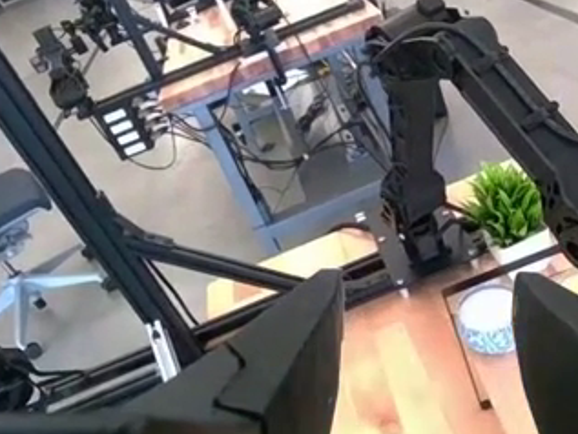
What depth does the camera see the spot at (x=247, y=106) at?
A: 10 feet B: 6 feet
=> A: 10 feet
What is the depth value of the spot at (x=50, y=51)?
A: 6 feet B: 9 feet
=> A: 6 feet
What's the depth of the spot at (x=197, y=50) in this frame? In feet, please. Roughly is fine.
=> 7 feet
